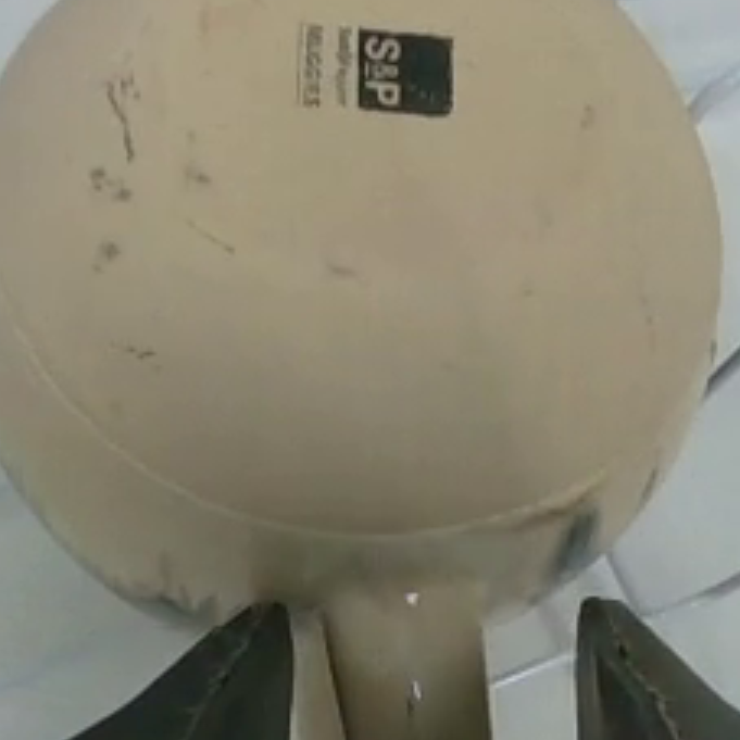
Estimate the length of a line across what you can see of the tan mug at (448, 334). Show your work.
Actual size ~ 8.6 cm
Edges: (101, 581), (703, 155)
Size in pixels = sqrt((703 - 101)**2 + (581 - 155)**2) = 737 px
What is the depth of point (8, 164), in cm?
13.6
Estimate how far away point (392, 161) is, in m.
0.13
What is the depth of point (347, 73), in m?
0.13
